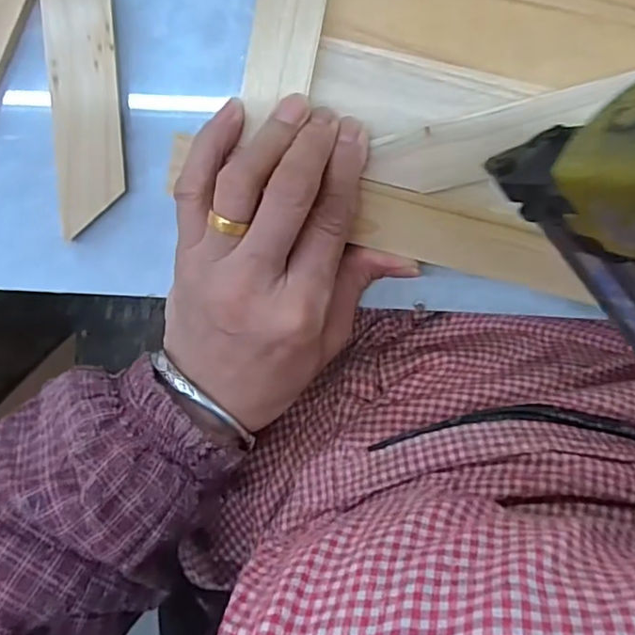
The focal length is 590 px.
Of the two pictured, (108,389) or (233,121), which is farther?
(108,389)

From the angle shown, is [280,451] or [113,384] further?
[280,451]

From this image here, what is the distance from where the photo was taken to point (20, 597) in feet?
0.710

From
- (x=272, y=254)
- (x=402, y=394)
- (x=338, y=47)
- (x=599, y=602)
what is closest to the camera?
(x=599, y=602)

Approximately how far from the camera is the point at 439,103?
0.248m

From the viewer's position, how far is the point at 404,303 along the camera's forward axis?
0.282 m

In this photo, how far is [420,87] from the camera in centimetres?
24.7

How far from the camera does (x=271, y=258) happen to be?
21.6 cm

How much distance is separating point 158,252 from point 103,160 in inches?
1.86

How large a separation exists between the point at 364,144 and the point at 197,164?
6.8 cm

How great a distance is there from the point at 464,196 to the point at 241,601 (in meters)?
0.171

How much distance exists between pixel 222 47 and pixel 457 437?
0.193 meters

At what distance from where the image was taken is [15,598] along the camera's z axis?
21.6 cm

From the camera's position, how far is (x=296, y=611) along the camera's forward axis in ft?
0.530

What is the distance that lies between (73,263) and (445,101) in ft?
0.587

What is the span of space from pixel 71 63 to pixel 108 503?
173mm

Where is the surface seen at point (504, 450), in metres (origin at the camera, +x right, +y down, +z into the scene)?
(0.074, 0.052, 0.253)

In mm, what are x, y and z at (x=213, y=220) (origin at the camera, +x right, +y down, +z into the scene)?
(-40, -37, 219)

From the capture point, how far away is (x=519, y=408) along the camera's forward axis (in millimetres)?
275

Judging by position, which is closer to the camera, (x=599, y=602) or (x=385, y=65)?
(x=599, y=602)

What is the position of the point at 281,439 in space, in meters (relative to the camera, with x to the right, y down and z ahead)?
(-0.019, 0.059, 0.306)

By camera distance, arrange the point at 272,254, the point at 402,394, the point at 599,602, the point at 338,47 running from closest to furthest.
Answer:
the point at 599,602 < the point at 272,254 < the point at 338,47 < the point at 402,394

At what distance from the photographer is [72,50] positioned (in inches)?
8.85
